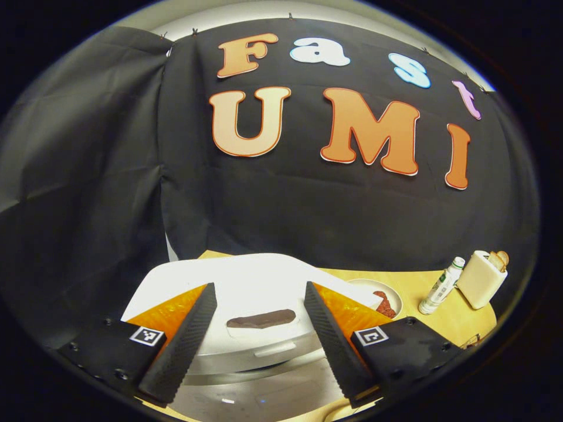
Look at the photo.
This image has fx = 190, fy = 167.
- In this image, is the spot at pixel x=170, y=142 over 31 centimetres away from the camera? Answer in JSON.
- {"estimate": true}
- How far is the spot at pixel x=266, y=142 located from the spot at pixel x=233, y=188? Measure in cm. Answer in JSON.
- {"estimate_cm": 23.6}
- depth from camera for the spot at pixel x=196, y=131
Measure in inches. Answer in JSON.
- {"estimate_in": 25.8}
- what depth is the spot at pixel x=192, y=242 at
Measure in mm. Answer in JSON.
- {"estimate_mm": 815}
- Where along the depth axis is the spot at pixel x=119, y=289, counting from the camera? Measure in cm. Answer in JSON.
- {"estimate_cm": 47.9}
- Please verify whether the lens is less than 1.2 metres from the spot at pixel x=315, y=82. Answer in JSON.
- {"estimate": true}
